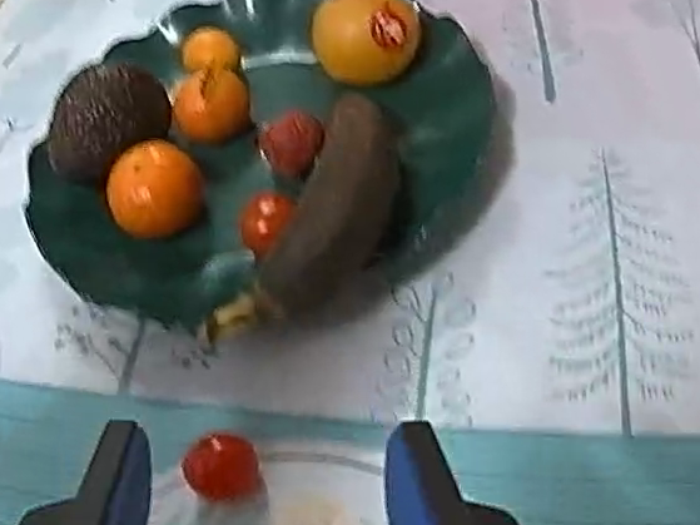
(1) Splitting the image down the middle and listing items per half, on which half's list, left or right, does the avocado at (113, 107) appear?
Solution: left
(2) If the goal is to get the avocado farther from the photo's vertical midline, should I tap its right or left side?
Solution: right
